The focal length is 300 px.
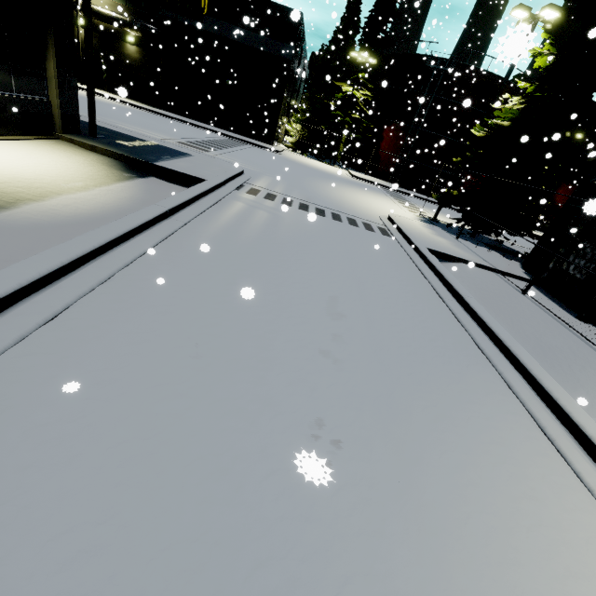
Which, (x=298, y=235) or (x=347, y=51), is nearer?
(x=298, y=235)

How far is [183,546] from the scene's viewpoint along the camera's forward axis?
204 cm

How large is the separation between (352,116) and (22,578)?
38222 mm

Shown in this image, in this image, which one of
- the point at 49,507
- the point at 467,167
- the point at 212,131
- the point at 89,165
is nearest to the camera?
the point at 49,507

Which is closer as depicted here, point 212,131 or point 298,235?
point 298,235

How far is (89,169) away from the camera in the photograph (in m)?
8.38

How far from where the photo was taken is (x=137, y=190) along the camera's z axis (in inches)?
340

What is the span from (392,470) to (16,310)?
4.37 meters

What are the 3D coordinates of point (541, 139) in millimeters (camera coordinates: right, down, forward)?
(11019, -7185, 13484)

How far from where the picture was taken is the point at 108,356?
320cm

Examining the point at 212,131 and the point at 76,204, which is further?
the point at 212,131

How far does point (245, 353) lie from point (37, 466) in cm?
213

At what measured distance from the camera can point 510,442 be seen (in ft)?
12.5

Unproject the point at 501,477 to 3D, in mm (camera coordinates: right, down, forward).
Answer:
(2266, 1996, 3318)

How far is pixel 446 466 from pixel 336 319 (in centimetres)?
262

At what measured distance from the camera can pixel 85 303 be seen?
3.79m

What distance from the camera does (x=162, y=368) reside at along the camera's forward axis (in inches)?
128

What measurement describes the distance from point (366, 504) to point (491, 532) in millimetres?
1221

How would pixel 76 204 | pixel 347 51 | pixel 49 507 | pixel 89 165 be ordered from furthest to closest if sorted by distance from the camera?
pixel 347 51 > pixel 89 165 > pixel 76 204 > pixel 49 507

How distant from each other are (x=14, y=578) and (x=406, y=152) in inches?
1536

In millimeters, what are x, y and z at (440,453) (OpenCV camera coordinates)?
(1612, 1749, 3361)

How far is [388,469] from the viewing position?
3.00 metres

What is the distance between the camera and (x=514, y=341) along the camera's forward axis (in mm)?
5828
